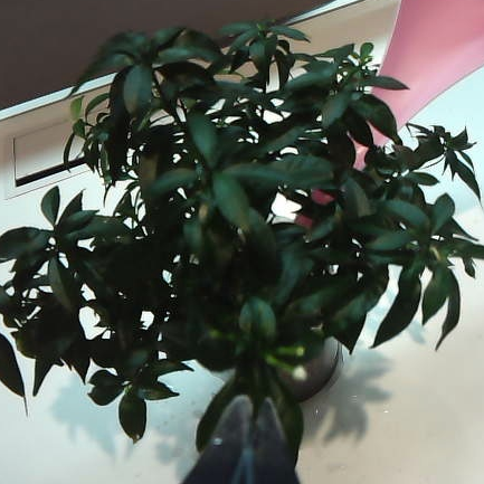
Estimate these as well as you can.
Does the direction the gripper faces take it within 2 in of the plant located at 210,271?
yep
